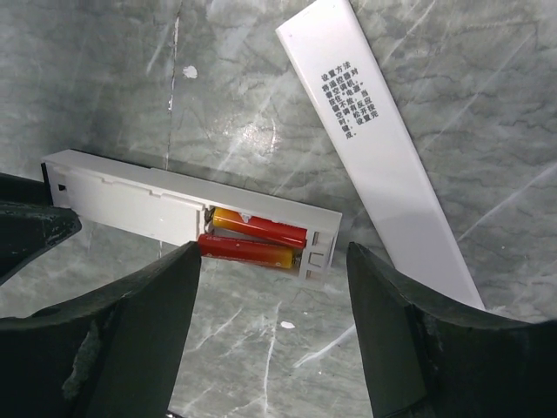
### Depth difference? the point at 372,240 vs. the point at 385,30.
~0.035 m

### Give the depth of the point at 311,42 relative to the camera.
~0.129 m

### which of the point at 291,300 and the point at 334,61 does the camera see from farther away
the point at 291,300

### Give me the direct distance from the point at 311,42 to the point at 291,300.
~0.129 m

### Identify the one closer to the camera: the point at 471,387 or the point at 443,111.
the point at 471,387

